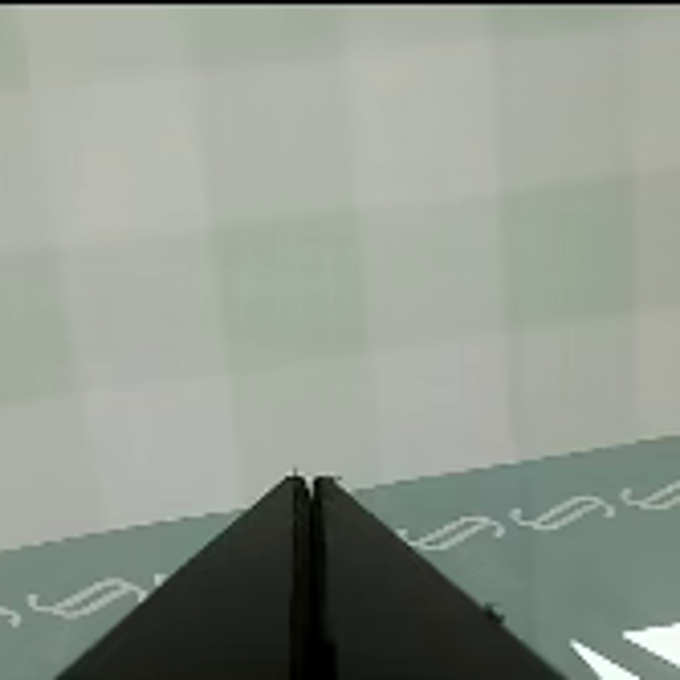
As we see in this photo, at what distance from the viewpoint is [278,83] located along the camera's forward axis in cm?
25.2

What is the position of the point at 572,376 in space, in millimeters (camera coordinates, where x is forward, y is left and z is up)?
(288, -68, -11)

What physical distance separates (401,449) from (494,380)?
0.110 feet

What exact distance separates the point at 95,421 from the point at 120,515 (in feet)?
0.09

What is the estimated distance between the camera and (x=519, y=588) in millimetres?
298

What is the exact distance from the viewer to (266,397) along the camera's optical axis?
0.27 m

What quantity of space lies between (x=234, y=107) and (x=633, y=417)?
0.15 metres

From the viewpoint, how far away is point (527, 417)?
28.7cm

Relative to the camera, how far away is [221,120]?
0.25 m

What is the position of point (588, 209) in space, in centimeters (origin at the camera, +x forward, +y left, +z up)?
(27.7, -7.0, 3.7)

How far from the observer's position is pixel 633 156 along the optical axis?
0.28m

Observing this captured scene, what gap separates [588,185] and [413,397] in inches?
3.02

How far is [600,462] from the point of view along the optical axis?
0.970 ft

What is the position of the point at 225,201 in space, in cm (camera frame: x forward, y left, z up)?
(25.6, 3.0, 3.6)

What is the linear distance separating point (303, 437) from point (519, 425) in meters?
0.06

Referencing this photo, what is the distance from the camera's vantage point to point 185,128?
0.818 ft

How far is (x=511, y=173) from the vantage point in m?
0.27
